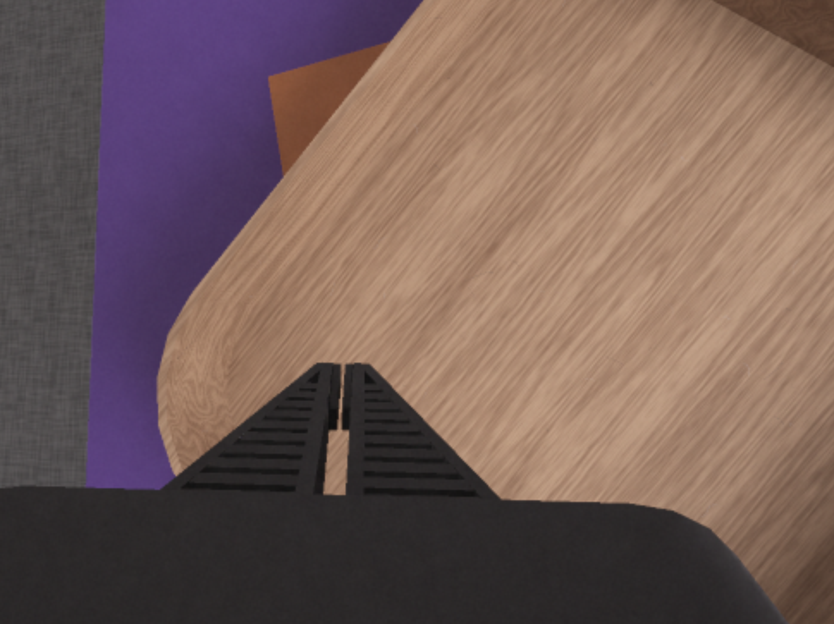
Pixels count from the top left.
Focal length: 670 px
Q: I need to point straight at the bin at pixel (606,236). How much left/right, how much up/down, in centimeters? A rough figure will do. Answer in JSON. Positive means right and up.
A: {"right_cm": 11, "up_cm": 0}
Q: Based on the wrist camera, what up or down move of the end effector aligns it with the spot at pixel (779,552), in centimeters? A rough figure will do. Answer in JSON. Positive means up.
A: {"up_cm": -11}
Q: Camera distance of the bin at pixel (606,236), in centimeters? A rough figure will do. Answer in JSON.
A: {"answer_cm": 31}
